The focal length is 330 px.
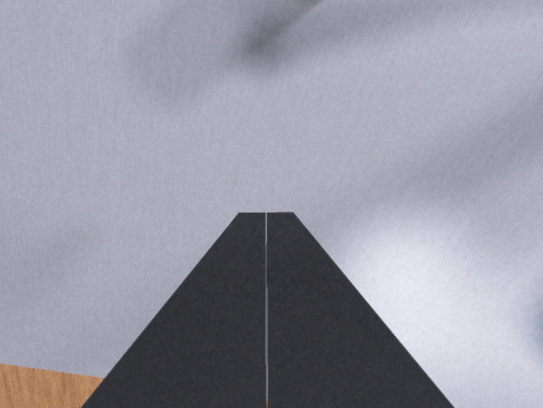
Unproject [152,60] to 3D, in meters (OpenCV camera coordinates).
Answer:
(-0.088, -0.106, 0.244)

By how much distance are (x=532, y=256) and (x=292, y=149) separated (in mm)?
277

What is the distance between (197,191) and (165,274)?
106 millimetres

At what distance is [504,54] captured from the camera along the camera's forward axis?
24.8cm

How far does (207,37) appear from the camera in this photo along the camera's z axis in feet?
0.778

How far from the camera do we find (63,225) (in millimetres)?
313

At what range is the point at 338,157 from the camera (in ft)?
0.937

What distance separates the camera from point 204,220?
31.4 cm

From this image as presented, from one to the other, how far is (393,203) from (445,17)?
0.150 meters

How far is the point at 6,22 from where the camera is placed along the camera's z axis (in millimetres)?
229

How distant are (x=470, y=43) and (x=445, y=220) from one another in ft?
0.509

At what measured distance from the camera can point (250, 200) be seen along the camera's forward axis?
0.304 metres

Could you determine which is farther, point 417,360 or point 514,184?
point 417,360

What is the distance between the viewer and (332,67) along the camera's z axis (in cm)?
24.9

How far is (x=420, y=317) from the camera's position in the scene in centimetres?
38.5

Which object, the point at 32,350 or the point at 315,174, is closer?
the point at 315,174

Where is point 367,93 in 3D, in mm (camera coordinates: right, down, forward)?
(75, -86, 260)

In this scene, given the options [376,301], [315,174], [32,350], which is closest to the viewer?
[315,174]

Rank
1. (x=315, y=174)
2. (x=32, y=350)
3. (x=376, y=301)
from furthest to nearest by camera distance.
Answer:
(x=32, y=350) → (x=376, y=301) → (x=315, y=174)

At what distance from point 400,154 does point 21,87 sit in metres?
0.307

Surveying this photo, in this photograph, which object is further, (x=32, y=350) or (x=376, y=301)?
(x=32, y=350)

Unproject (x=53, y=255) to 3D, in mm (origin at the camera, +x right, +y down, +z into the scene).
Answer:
(-218, 51, 330)

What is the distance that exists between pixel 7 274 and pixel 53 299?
5.1cm
